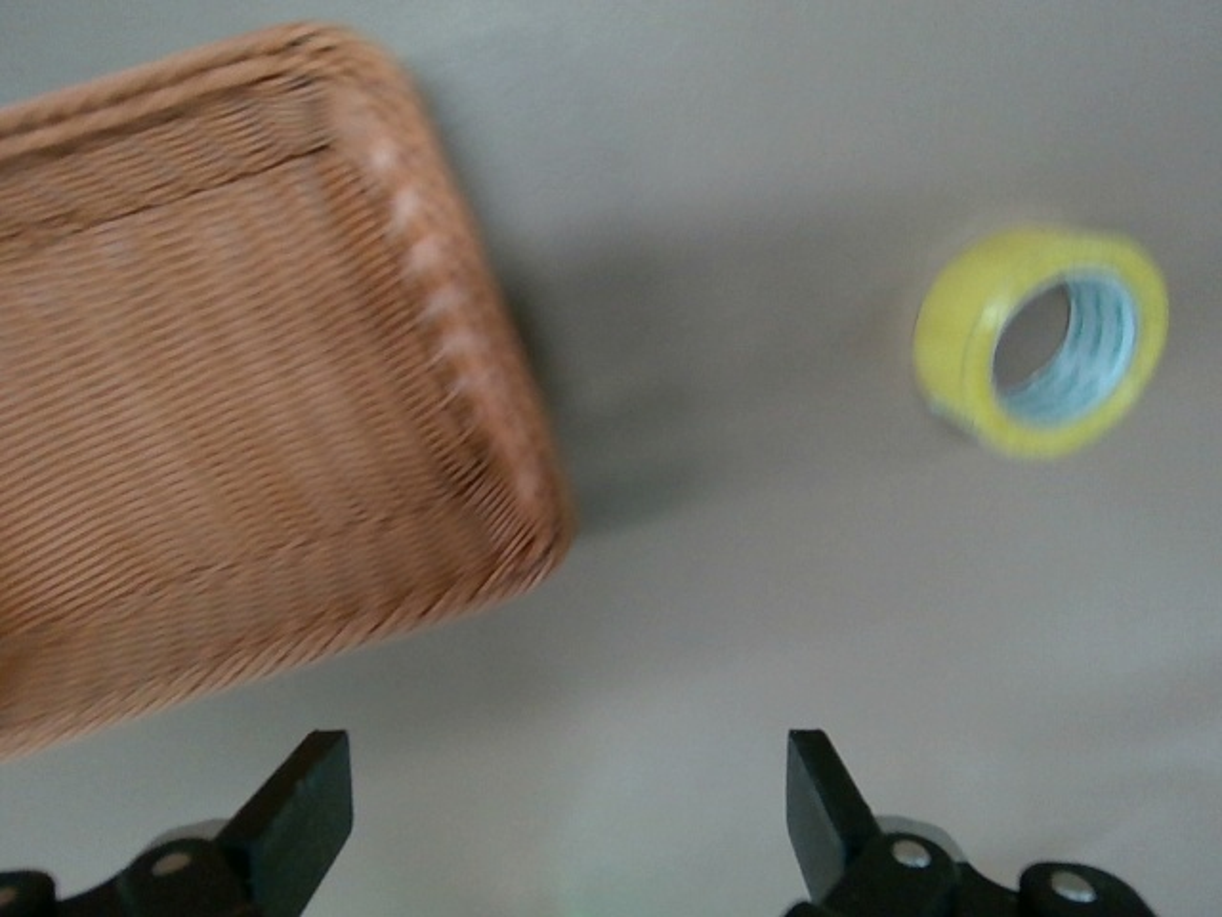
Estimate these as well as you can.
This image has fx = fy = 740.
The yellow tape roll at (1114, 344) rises 0.047m from the work surface.
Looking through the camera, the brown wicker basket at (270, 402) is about 0.354m away.
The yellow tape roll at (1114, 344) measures 0.122m across.
